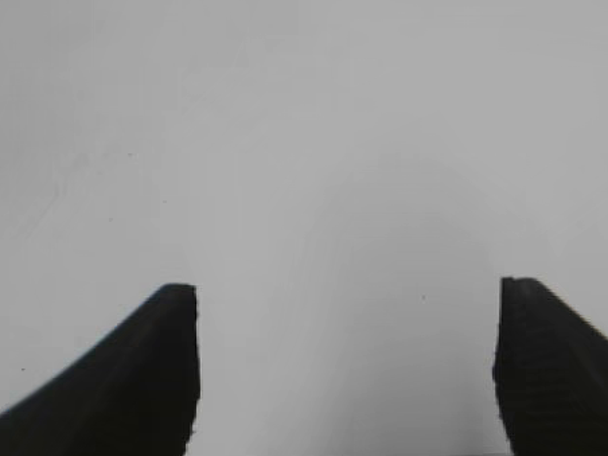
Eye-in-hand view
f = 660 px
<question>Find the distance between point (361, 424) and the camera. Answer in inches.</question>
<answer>13.0 in, roughly.</answer>
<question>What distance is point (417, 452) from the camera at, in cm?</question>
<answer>The camera is 32.1 cm from point (417, 452).</answer>
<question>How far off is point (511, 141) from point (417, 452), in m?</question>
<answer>Approximately 0.205 m.</answer>
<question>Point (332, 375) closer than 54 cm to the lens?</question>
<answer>Yes</answer>
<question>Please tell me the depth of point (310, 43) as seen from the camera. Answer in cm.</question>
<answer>The depth is 47.9 cm.</answer>
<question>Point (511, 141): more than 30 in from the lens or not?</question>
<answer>No</answer>
